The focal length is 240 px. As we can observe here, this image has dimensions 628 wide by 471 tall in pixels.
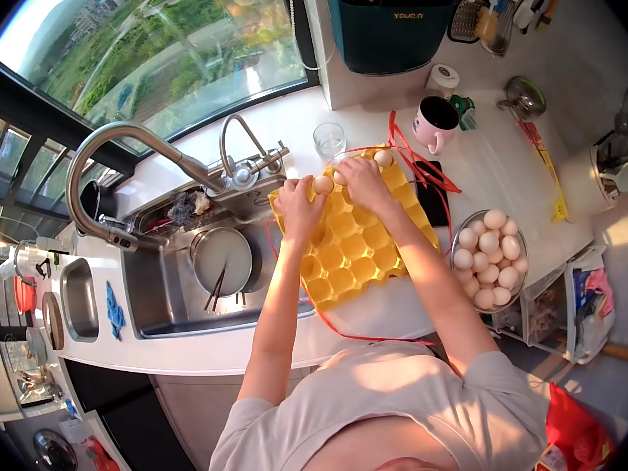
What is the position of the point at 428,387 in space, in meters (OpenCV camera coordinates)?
(0.126, 0.168, 0.205)

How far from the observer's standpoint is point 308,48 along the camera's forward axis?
440 mm

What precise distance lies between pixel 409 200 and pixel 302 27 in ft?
1.49

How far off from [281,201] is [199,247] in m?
0.43

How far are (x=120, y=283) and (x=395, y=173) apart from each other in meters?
0.88

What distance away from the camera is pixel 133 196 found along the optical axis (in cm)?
65.7

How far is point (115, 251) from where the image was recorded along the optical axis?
0.62 m

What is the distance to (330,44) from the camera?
35.4cm

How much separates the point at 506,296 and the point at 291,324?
446 millimetres

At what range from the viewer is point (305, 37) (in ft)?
1.35

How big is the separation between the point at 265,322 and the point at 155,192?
2.183ft

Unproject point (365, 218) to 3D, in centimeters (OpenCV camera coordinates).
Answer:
(11.2, -3.7, 52.4)

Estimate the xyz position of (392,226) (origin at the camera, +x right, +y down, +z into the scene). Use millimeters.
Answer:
(131, -15, 390)

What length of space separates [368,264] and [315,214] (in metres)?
0.15

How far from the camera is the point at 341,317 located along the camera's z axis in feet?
1.64

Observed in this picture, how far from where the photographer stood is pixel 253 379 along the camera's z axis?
309mm

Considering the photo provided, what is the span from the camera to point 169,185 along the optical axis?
74.1cm

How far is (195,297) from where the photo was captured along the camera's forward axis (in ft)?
2.60
